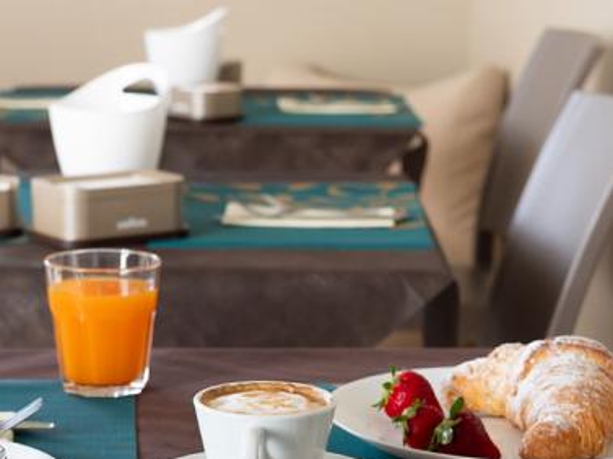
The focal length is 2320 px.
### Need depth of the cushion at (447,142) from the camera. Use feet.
14

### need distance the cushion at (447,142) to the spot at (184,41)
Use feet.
4

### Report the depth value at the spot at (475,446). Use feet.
5

